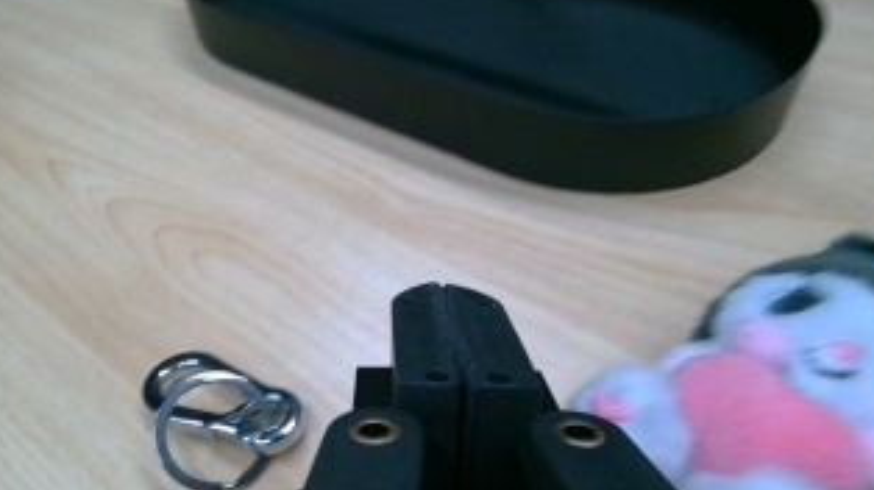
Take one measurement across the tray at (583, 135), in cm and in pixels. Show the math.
Physical size ≈ 19.3 cm
Opposite edges: (285, 86), (797, 86)
Apparent size = 797 - 285 = 512 px
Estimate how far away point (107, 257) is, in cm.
21.0
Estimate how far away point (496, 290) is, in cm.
18.5
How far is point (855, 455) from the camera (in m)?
0.107
